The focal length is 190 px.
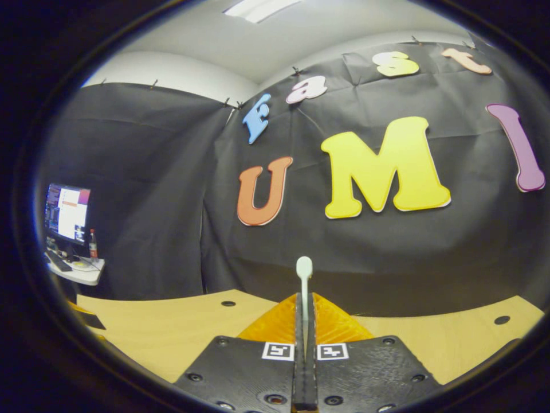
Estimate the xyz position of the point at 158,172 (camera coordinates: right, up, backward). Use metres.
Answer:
(-0.797, 0.259, -1.041)

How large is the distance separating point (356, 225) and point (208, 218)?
906 millimetres

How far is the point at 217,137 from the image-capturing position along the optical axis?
1.375 m

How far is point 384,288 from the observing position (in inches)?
14.60

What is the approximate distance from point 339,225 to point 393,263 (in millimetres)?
201

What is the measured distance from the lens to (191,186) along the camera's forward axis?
1.174 meters

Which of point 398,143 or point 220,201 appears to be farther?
point 220,201

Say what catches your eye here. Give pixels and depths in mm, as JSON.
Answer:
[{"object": "slim white toothbrush", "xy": [304, 275], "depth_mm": 151}]

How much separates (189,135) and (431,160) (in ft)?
4.897

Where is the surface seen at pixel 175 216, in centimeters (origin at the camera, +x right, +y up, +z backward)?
(-64.0, -6.5, -105.0)

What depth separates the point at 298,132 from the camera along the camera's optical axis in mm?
764

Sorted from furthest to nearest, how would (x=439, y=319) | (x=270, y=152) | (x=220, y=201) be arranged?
1. (x=220, y=201)
2. (x=270, y=152)
3. (x=439, y=319)

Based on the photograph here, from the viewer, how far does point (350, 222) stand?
19.11 inches

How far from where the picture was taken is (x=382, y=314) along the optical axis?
0.356 m

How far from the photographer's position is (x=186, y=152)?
1.200 m

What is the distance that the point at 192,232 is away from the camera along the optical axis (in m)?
1.094

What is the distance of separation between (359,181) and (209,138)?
4.173ft

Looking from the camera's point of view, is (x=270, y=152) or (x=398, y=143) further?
(x=270, y=152)
